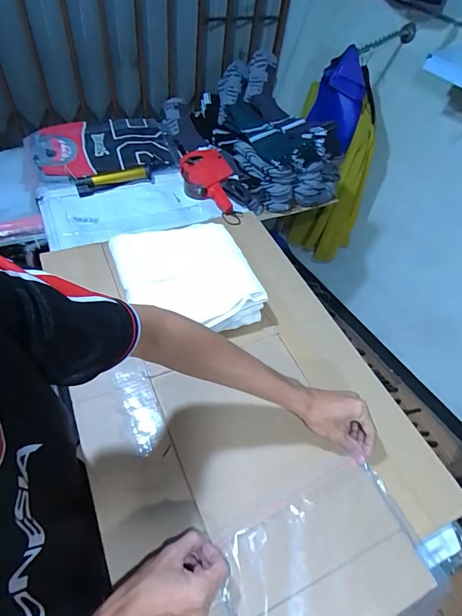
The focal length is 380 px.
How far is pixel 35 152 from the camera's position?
1082mm

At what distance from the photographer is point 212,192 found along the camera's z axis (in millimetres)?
971

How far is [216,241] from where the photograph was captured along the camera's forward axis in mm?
795

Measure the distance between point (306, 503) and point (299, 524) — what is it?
0.095 feet

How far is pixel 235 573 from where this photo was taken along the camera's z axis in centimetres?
48.2

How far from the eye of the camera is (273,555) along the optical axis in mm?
494

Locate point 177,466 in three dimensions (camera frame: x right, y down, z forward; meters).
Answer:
(-0.080, 0.237, 0.568)

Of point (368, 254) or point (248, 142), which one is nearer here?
point (248, 142)

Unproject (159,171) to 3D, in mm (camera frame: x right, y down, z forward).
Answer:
(-194, -371, 1037)

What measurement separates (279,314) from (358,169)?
99.2 centimetres

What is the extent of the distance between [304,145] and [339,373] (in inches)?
28.62

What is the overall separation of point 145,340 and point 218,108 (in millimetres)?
1139

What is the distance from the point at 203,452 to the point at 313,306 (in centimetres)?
36.4

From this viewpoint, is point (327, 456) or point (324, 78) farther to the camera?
point (324, 78)

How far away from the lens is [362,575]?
0.493 meters

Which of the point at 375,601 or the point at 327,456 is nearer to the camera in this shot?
the point at 375,601

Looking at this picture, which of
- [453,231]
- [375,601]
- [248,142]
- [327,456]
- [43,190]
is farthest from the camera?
[453,231]

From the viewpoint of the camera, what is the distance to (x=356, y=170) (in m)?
1.505

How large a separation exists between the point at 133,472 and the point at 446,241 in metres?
1.664

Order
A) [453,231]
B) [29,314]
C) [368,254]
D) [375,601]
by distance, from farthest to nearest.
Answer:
[368,254] > [453,231] > [375,601] > [29,314]

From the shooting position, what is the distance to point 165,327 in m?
0.465

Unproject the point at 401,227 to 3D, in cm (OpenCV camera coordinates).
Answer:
(80.5, -38.1, 179.5)

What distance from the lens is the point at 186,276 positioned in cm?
71.8
